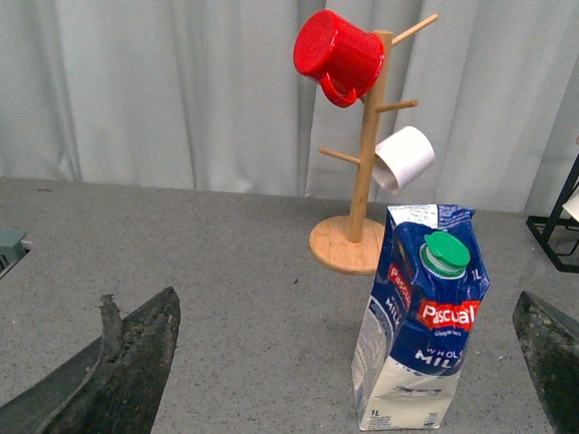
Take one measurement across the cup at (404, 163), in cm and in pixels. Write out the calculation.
True size ≈ 6.2 cm
Edge pixels: (385, 139), (415, 177)
Apparent size = √((415 - 385)² + (177 - 139)²) = 48 px
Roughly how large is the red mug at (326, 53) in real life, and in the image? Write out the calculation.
True size ≈ 9.2 cm
Edge pixels: (297, 38), (375, 80)
Apparent size = √((375 - 297)² + (80 - 38)²) = 89 px
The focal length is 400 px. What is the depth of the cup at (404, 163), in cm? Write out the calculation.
Distance from the camera = focal length × true size / apparent size = 400 × 6.2 / 48 = 51.7 cm
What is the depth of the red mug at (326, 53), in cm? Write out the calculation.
Distance from the camera = focal length × true size / apparent size = 400 × 9.2 / 89 = 41.3 cm
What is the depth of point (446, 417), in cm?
37.7
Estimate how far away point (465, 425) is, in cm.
37.2
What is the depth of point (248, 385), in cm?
39.4
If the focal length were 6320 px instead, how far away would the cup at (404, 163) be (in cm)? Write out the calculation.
Distance from the camera = focal length × true size / apparent size = 6320 × 6.2 / 48 = 816.3 cm
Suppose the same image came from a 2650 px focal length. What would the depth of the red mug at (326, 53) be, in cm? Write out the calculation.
Distance from the camera = focal length × true size / apparent size = 2650 × 9.2 / 89 = 273.9 cm
